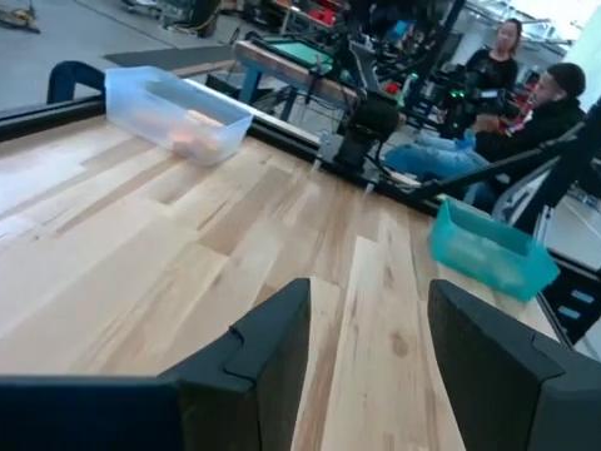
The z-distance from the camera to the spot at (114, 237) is 40.2 centimetres.
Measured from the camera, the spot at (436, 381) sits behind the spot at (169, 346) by 6.4 centimetres.
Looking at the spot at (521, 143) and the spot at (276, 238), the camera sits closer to the spot at (276, 238).
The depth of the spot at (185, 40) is 496.3 centimetres.
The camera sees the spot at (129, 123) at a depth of 60.1 centimetres.
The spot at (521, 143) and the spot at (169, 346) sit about 183.9 centimetres from each other.
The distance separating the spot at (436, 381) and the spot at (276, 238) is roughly 24.2 centimetres.
